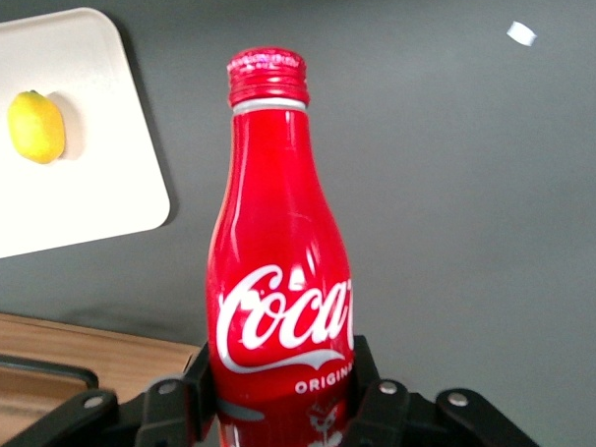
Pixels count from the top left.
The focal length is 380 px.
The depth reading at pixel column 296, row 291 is 4.3 inches.
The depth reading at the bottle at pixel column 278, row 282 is 4.3 inches.
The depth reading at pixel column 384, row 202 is 19.8 inches.
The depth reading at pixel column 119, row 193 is 19.5 inches.
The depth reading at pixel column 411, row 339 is 22.2 inches.
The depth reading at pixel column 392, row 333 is 22.1 inches.
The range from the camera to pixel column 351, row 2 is 17.2 inches.
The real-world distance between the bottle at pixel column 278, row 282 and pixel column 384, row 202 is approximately 16.3 inches.
